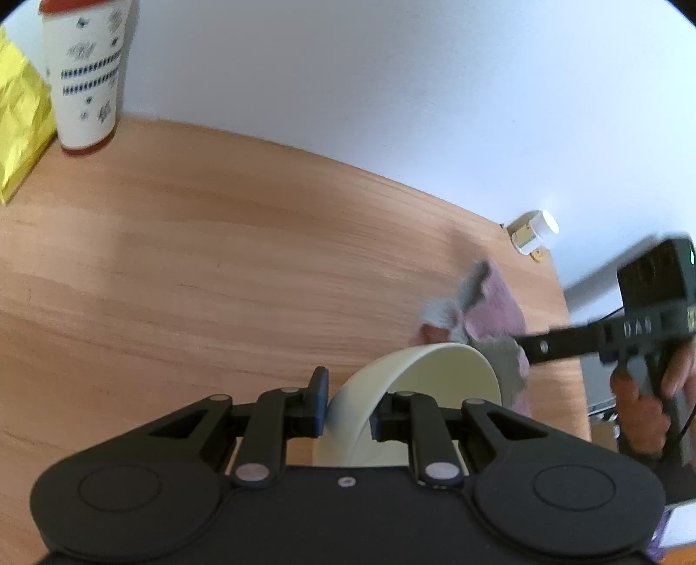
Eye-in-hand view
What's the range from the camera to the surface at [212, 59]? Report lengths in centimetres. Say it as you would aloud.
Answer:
Twenty-two centimetres.
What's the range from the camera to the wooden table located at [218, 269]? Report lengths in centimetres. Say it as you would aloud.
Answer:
Twenty-three centimetres.
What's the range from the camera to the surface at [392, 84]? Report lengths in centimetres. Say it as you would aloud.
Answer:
Twenty-six centimetres.
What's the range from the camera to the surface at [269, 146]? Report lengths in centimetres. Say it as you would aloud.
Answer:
Thirty-one centimetres.
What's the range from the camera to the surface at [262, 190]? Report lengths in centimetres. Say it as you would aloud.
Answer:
Twenty-eight centimetres.
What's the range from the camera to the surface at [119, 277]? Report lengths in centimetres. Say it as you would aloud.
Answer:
Nineteen centimetres.
